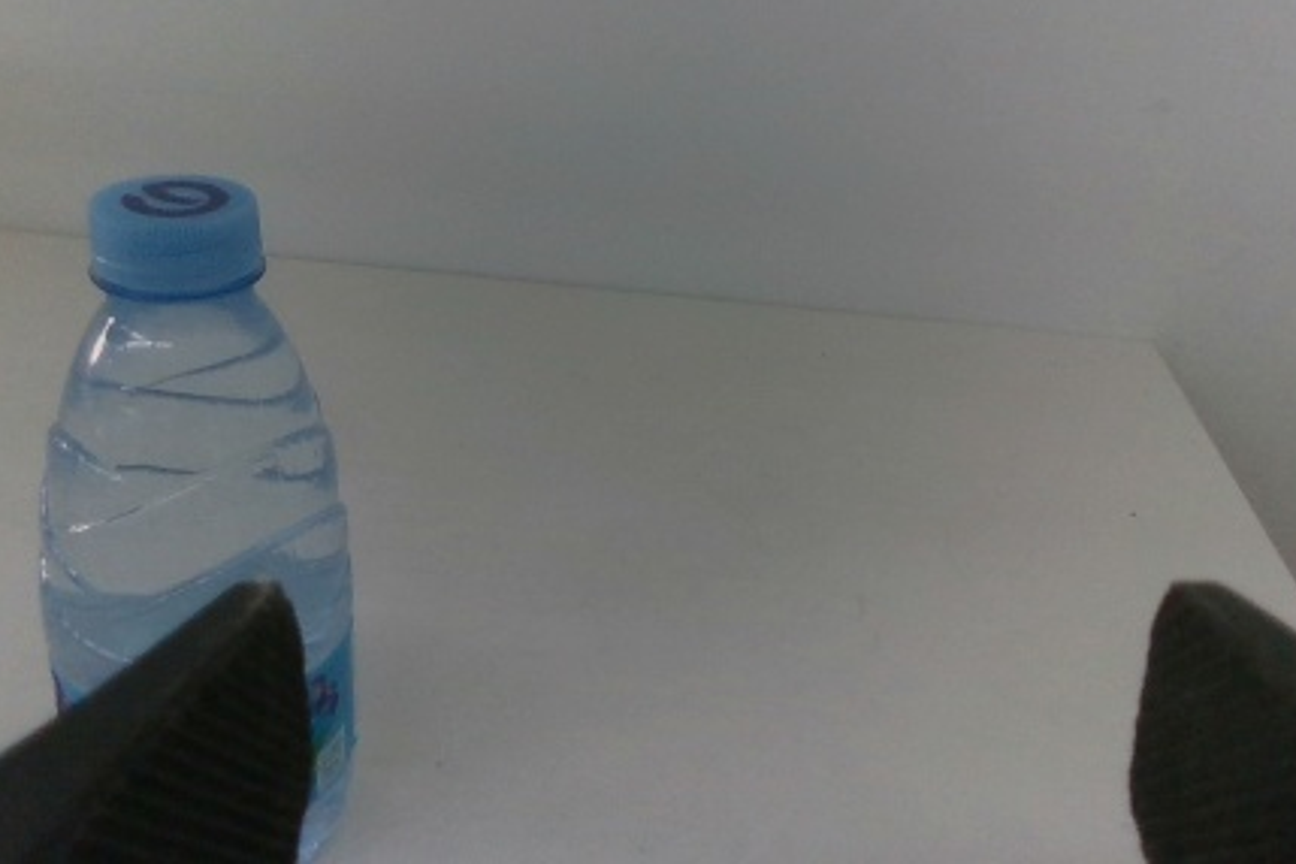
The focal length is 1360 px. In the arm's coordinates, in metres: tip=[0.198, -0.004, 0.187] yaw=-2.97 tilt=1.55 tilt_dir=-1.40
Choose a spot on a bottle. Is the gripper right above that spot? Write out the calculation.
Bottle: at (191, 506)
Going straight down, the gripper lands: below the image
Gap right in the image ≈ -0.094 m
Gap up in the image ≈ 0.143 m
Image right, in the arm's axes = (cos(yaw), sin(yaw)) = (cos(-2.97), sin(-2.97)) = (-0.985, -0.171)
Image up, in the arm's axes = (-sin(yaw), cos(yaw)) = (0.171, -0.985)
Move = gap right * image right + gap up * image up = -0.094 * (-0.985, -0.171) + 0.143 * (0.171, -0.985) = (0.117, -0.125) m
New position = tip + move = (0.198, -0.004) + (0.117, -0.125) = (0.315, -0.129) m
Length of the move = sqrt(0.117^2 + (-0.125)^2) = 0.171 m
Lined up (within 0.02 m)? 0.171 >= 0.02, so no
